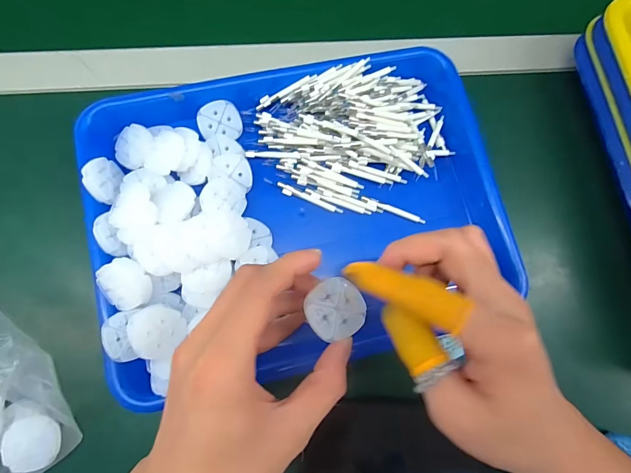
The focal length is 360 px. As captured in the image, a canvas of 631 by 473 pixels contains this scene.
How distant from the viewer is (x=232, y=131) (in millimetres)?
312

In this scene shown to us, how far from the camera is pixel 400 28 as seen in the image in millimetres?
803

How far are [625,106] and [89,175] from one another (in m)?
0.439

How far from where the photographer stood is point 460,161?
32.9cm

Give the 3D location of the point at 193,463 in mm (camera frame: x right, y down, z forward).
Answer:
(-58, 107, 170)

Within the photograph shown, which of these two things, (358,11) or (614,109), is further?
(358,11)

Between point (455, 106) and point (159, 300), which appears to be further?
point (455, 106)

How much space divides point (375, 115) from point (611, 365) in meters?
0.307

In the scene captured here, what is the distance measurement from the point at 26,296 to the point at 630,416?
1.691 feet

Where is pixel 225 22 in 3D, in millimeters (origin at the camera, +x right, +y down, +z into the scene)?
(-195, -462, 778)

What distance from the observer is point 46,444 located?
258 mm

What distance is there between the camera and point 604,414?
0.319 metres

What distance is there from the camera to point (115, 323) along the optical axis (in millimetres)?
252

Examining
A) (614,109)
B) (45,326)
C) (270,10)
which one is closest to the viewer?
(45,326)

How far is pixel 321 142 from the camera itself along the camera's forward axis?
0.302 m

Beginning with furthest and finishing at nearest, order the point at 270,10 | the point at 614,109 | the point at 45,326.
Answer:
the point at 270,10 > the point at 614,109 > the point at 45,326

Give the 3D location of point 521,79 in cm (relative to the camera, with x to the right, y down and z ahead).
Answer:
(21.5, -16.4, 37.6)

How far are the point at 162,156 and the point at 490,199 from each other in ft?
0.896

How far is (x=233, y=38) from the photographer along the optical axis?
0.805 m

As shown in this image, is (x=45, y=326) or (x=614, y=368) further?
(x=614, y=368)

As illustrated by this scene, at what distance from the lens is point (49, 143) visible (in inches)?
12.15

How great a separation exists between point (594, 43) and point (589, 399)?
12.60 inches

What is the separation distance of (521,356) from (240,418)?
0.439 feet
